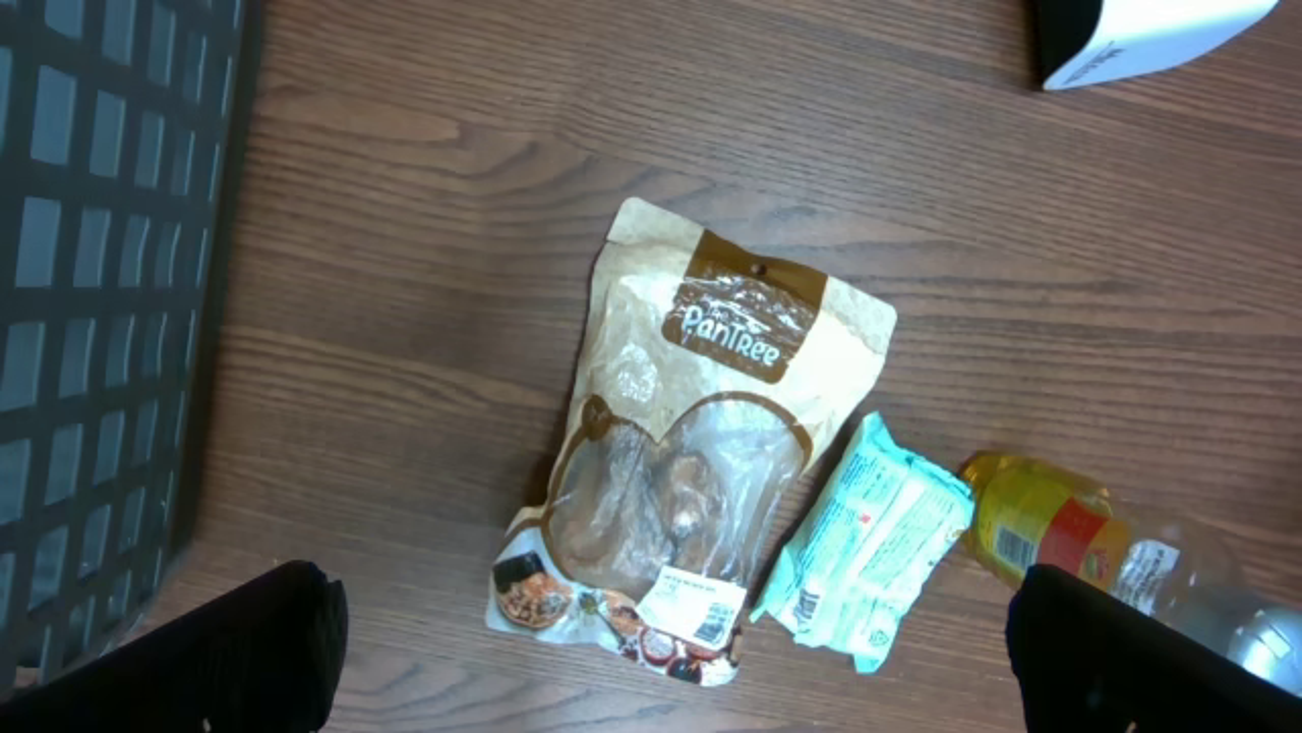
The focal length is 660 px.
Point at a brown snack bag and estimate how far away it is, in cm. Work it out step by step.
Position in the image: (735, 343)
Edge pixels: (606, 647), (762, 258)
Span in the image = sqrt((762 - 606)^2 + (647 - 258)^2) = 419 px
Real span ≈ 21.4 cm
Depth = focal length * real span / span in the image = 660 * 21.4 / 419 = 33.7 cm
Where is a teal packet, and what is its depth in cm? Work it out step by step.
Position in the image: (883, 526)
Edge pixels: (810, 644), (924, 458)
Span in the image = sqrt((924 - 810)^2 + (644 - 458)^2) = 218 px
Real span ≈ 11.6 cm
Depth = focal length * real span / span in the image = 660 * 11.6 / 218 = 35.1 cm
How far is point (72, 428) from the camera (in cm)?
21.9
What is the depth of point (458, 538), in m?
0.352
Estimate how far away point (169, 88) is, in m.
0.237
